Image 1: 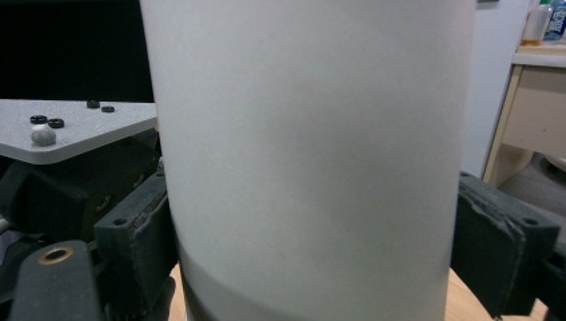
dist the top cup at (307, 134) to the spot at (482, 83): 1573 mm
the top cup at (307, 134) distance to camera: 51 mm
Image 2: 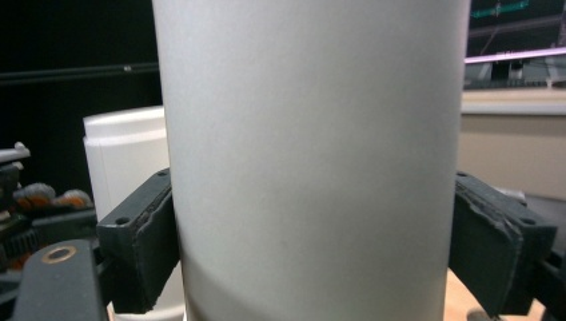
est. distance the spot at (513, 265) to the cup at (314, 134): 54 mm
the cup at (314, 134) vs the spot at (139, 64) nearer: the cup at (314, 134)
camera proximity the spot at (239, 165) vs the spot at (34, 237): the spot at (239, 165)
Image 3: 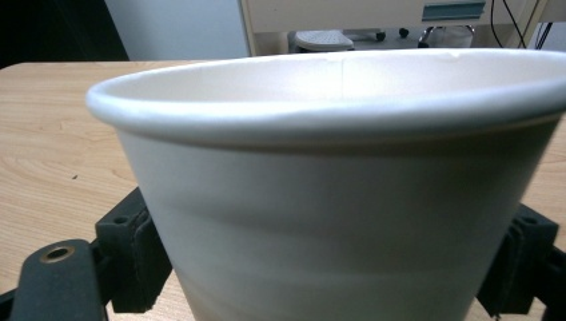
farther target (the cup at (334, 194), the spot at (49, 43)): the spot at (49, 43)
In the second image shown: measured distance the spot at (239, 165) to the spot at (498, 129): 1525 mm
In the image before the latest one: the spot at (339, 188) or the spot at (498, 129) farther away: the spot at (498, 129)
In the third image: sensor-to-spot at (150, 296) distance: 72 mm
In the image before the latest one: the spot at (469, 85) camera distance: 1541 mm
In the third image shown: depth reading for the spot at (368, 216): 43 mm
